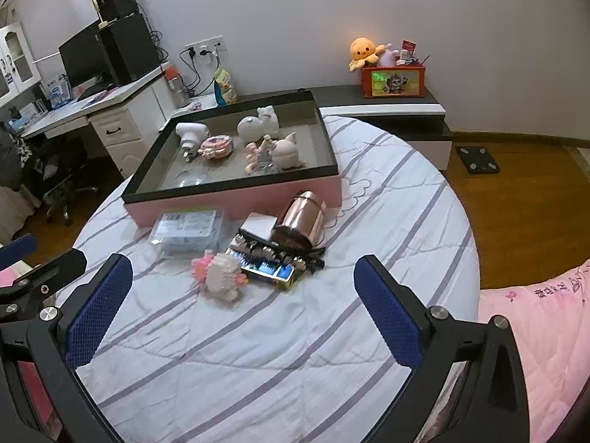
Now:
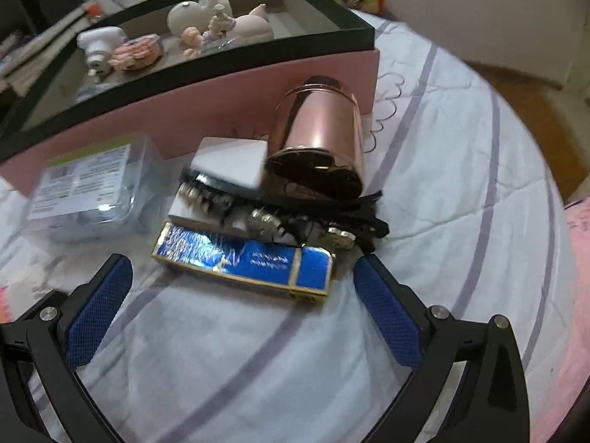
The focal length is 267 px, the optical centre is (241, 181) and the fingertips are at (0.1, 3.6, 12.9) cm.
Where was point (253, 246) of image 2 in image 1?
[262, 262]
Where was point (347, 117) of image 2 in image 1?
[313, 214]
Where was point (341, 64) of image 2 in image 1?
[323, 182]
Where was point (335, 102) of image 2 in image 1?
[309, 205]
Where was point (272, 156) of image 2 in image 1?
[275, 227]
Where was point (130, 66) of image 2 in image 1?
[212, 157]
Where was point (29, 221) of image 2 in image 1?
[154, 238]
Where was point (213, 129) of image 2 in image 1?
[256, 208]
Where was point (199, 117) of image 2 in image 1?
[250, 202]
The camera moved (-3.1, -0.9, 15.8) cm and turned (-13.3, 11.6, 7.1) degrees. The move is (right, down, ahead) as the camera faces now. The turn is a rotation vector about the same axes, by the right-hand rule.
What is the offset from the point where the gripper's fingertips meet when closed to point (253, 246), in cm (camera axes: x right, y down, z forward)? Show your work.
Same point in image 1: (262, 262)
Lens distortion: small
Corrected for the turn = (262, 262) rotated by (13.3, -11.6, -7.1) degrees = (214, 198)
Shift in y = 198 - 246 = -48 px
Pixels from centre = 198 - 181 = 17 px
Depth = (focal length · move down - pixels from centre · move ahead) / shift = (267 · (-0.9) - 17 · 15.8) / (-48) = (-240.3 - 268.6) / (-48) = -508.9 / (-48) = 10.6 cm
Right of the camera = (x - centre x) · depth / focal length = (253 - 241) · 10.6 / 267 = 0.5 cm
Down from the camera = (y - centre y) · depth / focal length = (246 - 181) · 10.6 / 267 = 2.6 cm
Offset = (right, down, depth) - fingertips = (0.5, 2.6, 10.6) - (0.1, 3.6, 12.9) = (0.4, -1.0, -2.3) cm
Would closing now pinch that exact spot? maybe
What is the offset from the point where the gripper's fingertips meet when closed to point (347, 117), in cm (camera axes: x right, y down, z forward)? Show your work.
Same point in image 1: (313, 214)
Lens distortion: small
Corrected for the turn = (313, 214) rotated by (13.3, -11.6, -7.1) degrees = (257, 146)
Shift in x = 257 - 347 = -90 px
Pixels from centre = 257 - 241 = 16 px
Depth = (focal length · move right - pixels from centre · move ahead) / shift = (267 · (-3.1) - 16 · 15.8) / (-90) = (-827.7 - 252.8) / (-90) = -1080.5 / (-90) = 12.0 cm
Right of the camera ≈ 5.2 cm
Down from the camera ≈ -3.2 cm
Offset = (right, down, depth) - fingertips = (5.2, -3.2, 12.0) - (0.1, 3.6, 12.9) = (5.1, -6.8, -0.9) cm
Would closing now pinch that exact spot? no
